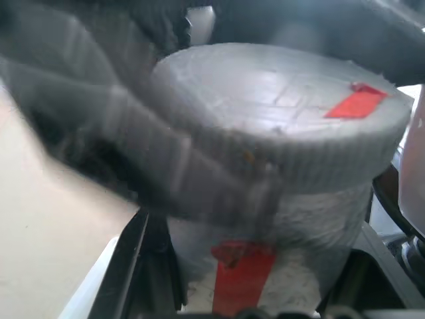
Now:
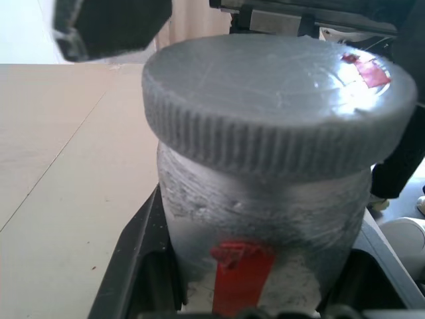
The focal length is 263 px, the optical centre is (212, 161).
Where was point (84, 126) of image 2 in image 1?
out of view
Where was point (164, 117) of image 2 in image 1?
moved
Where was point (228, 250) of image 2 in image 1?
moved
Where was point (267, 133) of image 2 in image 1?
moved
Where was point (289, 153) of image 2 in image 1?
moved
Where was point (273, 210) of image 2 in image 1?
moved
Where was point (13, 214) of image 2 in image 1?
out of view
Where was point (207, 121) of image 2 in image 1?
moved
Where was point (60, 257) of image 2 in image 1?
out of view
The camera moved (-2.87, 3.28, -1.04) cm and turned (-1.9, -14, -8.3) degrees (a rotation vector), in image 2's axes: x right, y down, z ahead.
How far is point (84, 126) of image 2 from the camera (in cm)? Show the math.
Match in image 1: out of view, so can't triangulate
Depth ≈ 40.7 cm
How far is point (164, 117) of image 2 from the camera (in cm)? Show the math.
Match in image 1: it moved, so can't triangulate
Depth ≈ 5.5 cm
